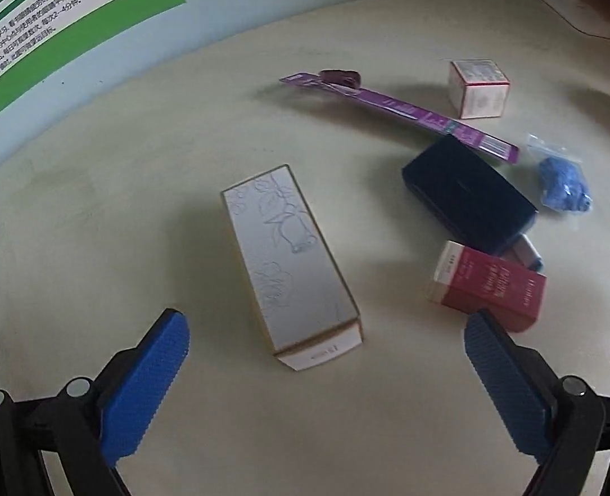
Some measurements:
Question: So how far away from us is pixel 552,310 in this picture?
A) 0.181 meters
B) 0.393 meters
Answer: A)

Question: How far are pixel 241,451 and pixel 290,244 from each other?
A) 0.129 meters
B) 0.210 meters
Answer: A)

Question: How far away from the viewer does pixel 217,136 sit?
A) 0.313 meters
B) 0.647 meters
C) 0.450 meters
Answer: A)

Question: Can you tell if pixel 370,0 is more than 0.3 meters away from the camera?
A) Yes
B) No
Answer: A)

